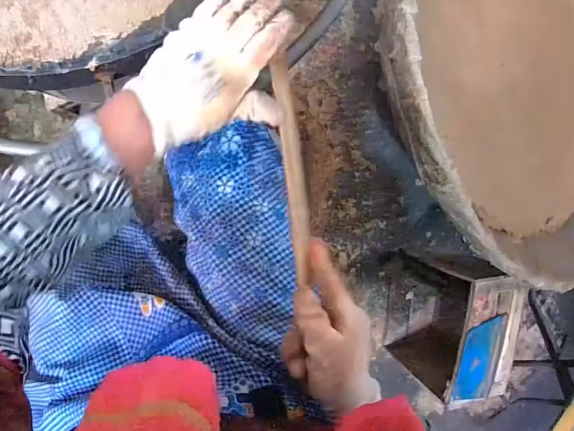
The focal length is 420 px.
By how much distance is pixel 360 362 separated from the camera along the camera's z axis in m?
0.35

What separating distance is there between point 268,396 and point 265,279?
0.411 ft

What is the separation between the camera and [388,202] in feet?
3.32

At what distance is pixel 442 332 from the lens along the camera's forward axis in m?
1.08

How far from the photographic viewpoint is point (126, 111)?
0.986 ft

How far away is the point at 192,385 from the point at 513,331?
0.72 m

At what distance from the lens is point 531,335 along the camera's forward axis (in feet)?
3.96

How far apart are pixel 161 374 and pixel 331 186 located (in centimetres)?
79.7

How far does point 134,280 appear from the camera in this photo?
49.7cm

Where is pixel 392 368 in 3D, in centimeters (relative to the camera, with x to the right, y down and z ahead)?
(29.6, 41.1, 105.7)

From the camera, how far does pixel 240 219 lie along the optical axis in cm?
45.6

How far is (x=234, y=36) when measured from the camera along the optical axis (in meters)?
0.32

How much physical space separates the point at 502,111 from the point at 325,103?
0.41m

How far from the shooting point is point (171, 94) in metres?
0.31

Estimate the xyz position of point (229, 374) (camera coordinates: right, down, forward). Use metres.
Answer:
(-0.051, 0.164, 0.410)

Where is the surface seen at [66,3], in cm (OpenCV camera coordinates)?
(-22.5, -22.0, 35.4)
